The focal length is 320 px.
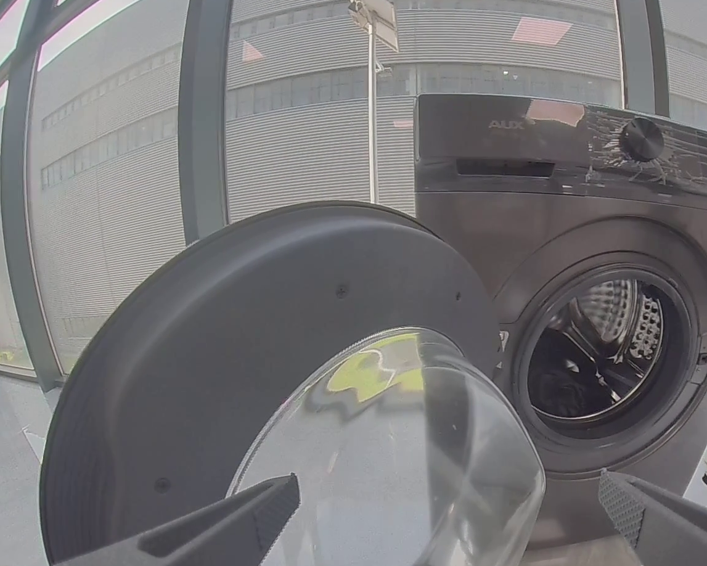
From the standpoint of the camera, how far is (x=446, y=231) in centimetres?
38.4

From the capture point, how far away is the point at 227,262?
14.5 centimetres

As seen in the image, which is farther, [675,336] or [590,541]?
[590,541]

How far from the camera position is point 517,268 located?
37.3 centimetres

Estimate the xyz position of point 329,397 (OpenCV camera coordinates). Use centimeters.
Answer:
(-1.5, 6.4, 17.7)

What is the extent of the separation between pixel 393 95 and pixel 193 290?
3.478 ft

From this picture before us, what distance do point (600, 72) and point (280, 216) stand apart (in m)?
1.254

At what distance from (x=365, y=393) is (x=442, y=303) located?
11.0 cm

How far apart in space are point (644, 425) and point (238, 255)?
25.05 inches

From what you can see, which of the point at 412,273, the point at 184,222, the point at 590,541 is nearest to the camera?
the point at 412,273

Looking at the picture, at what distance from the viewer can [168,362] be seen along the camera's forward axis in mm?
124

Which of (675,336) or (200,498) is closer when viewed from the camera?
(200,498)

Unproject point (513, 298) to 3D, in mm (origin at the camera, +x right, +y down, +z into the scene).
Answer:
(207, 18, 385)

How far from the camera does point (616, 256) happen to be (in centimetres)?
33.8

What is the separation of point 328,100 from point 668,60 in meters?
1.170

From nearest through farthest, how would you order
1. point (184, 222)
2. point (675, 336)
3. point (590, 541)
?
point (675, 336) < point (590, 541) < point (184, 222)

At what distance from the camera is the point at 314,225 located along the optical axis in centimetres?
17.3

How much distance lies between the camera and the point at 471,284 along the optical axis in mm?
284

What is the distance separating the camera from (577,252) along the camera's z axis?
0.351m

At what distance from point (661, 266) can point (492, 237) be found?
10.48 inches

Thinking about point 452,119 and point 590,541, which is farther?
point 590,541

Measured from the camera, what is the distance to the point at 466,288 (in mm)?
279

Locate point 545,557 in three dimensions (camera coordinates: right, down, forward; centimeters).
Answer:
(37.1, 58.8, 44.4)
